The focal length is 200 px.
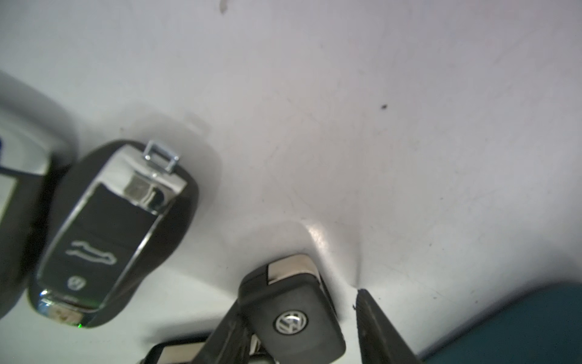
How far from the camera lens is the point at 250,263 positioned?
85 mm

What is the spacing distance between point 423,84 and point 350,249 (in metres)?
0.062

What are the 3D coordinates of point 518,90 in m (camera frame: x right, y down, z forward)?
(0.068, -0.027, 0.063)

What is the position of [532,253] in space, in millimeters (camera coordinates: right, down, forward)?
(114, 32, 99)

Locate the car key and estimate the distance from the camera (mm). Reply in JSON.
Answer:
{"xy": [292, 315], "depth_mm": 74}

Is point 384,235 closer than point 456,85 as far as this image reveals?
No

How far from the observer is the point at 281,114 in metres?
0.060

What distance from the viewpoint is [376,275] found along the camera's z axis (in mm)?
95

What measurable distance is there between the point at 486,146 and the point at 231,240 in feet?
0.318

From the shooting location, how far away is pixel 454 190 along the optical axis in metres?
0.078

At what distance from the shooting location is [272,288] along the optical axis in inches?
2.81

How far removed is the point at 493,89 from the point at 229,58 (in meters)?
0.078

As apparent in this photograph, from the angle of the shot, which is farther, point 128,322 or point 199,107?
point 128,322

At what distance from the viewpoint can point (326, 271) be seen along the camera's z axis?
9.1 cm

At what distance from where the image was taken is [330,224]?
80mm

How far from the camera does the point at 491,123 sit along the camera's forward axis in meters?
0.067

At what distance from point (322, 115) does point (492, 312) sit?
151mm

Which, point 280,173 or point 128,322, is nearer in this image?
point 280,173
